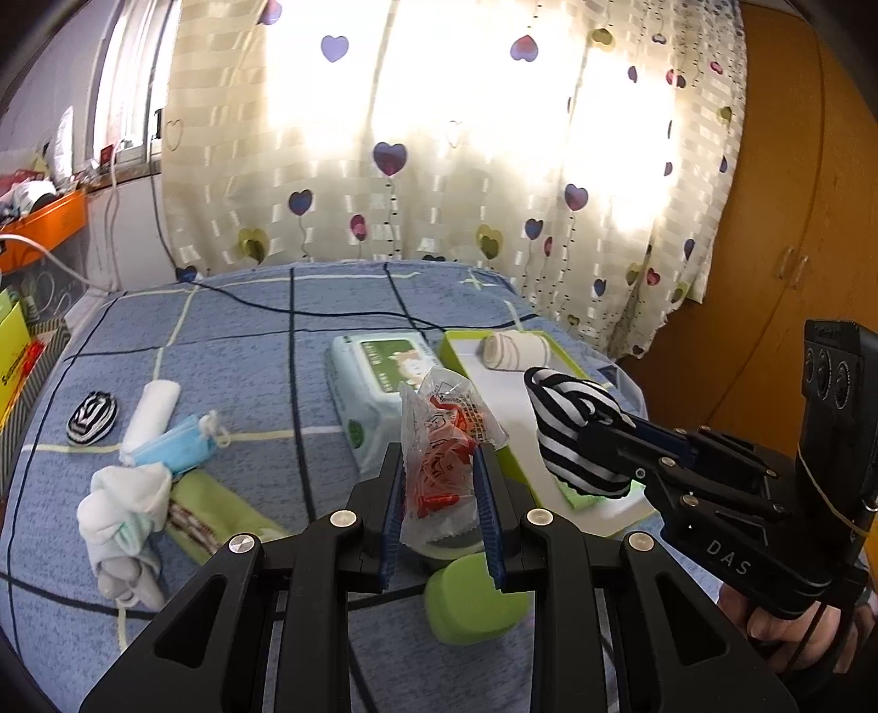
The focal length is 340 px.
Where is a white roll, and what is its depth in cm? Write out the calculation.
Position in the image: (510, 350)
Edges: (482, 348), (551, 353)
Apparent size = √((551 − 482)² + (353 − 348)²) = 69 px
True size ≈ 8.5 cm
Distance = focal length × true size ÷ apparent size = 340 × 8.5 ÷ 69 = 41.9 cm
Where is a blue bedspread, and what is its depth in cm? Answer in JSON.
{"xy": [226, 350], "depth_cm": 33.9}
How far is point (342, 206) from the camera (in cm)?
51.5
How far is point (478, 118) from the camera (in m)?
0.484
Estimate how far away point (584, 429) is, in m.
0.151
